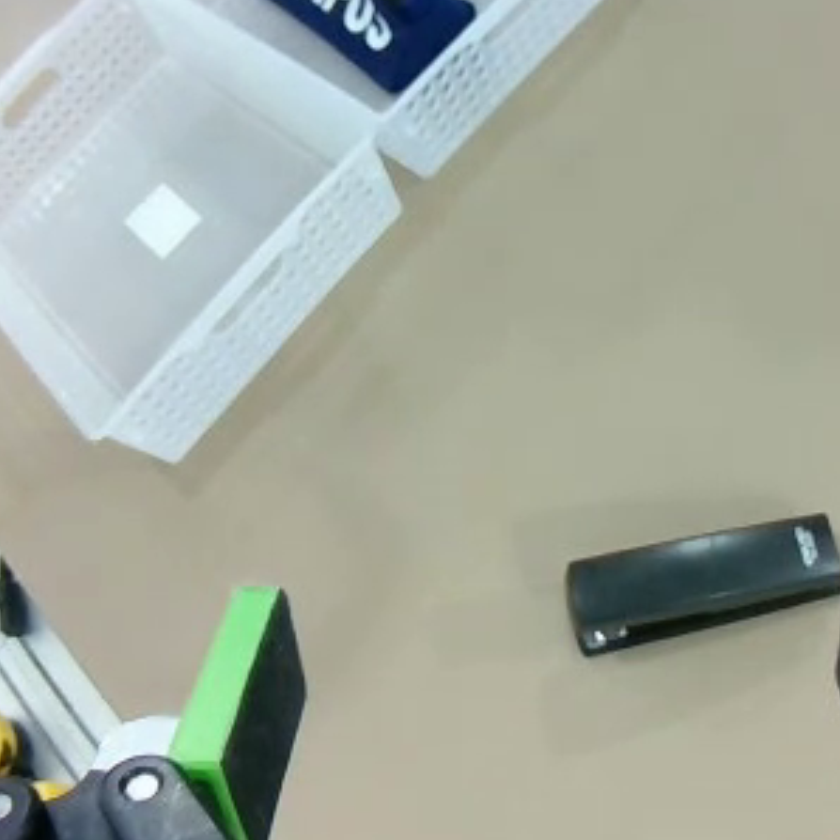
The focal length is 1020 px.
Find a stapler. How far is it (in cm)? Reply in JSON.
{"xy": [706, 584], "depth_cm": 40.2}
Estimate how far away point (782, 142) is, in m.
0.535
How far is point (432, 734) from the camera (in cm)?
43.8
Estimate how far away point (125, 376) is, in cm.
56.7
